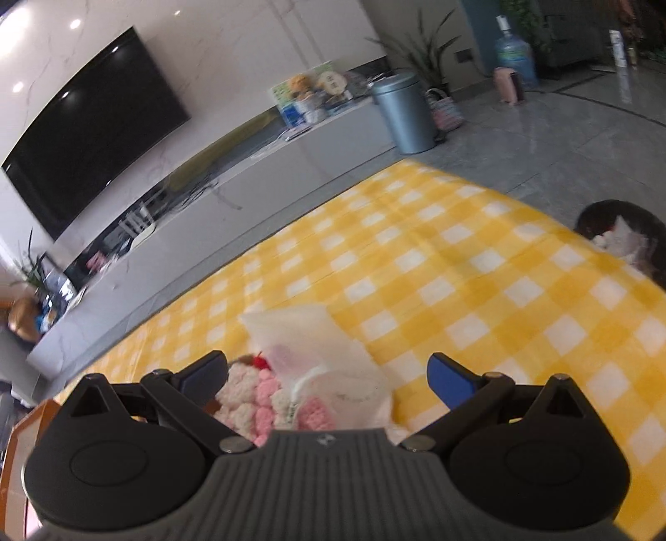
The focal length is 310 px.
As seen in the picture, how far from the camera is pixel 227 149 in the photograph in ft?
5.224

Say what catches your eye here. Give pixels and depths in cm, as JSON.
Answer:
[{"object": "grey pedal bin", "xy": [403, 112], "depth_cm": 132.2}, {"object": "bagged knitted toy", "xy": [291, 370], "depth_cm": 20.0}]

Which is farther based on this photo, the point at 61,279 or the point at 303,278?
the point at 61,279

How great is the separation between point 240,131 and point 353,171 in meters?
0.677

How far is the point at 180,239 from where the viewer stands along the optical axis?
1.530m

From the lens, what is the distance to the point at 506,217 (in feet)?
0.982

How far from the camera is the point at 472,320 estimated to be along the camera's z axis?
0.787 ft

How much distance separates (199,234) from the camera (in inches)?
61.10

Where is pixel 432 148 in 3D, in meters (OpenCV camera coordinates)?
(0.522, -0.669, 1.426)

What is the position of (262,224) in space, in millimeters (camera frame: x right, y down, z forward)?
(-349, -296, 1605)

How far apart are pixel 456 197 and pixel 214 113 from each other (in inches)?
61.97

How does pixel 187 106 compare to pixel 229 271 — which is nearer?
pixel 229 271

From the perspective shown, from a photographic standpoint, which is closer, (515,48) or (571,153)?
(571,153)

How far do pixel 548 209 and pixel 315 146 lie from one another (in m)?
1.125

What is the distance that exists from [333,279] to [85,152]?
5.709 ft

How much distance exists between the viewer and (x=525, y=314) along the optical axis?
218mm

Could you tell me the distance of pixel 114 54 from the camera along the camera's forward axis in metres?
0.984

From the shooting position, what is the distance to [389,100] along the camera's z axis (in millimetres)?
1295
